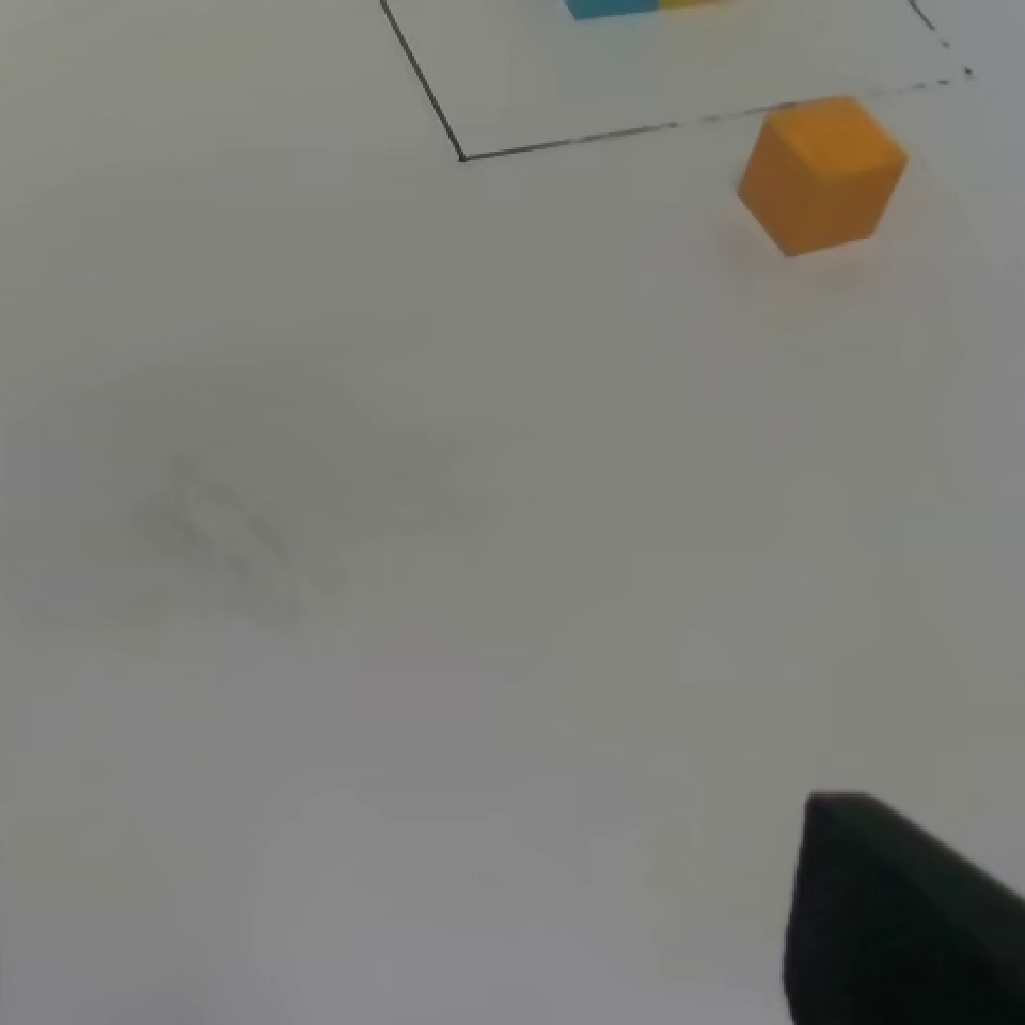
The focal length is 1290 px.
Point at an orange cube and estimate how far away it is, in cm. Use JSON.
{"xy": [825, 171], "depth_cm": 47.0}
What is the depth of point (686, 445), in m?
0.444
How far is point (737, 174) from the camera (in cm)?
52.4
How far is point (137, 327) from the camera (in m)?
0.460
